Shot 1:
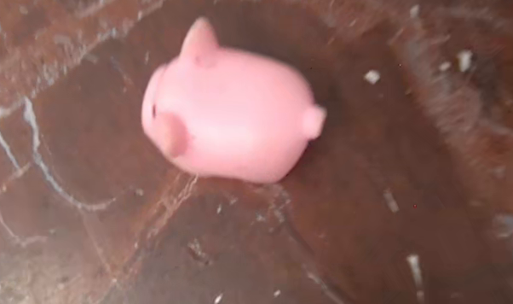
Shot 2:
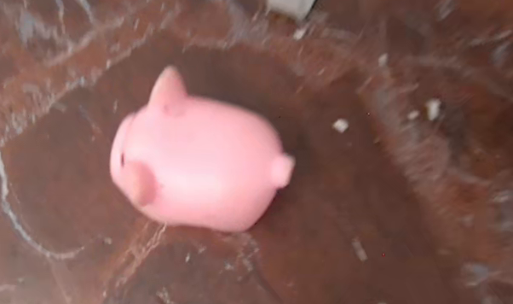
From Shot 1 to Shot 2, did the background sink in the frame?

yes

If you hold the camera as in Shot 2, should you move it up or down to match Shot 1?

down

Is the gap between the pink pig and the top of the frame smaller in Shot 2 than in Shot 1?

no

